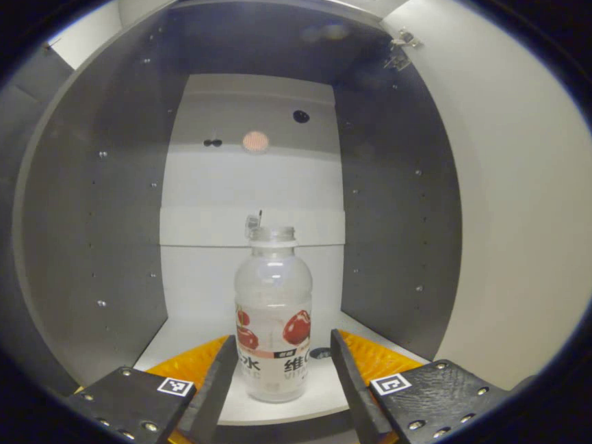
* **estimated depth of the white shelf located at (195, 326):** 341 mm
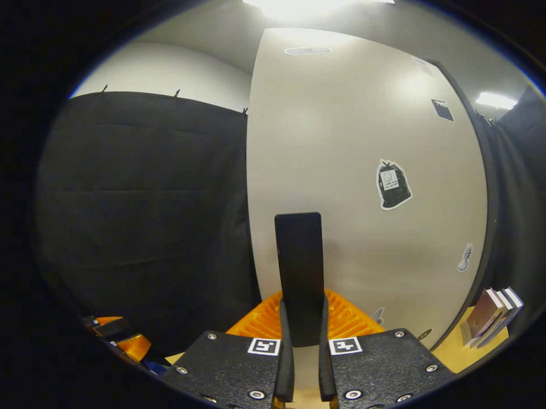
* **estimated depth of the point at (254, 290):** 1192 mm
